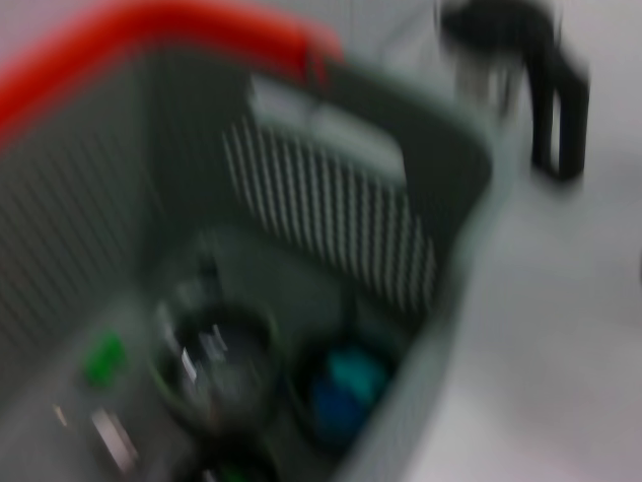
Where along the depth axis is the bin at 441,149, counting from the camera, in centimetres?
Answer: 31.2 cm
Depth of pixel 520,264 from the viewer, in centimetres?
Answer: 45.3 cm
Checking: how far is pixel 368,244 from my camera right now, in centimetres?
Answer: 41.5 cm
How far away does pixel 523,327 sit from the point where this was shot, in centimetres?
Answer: 42.5 cm
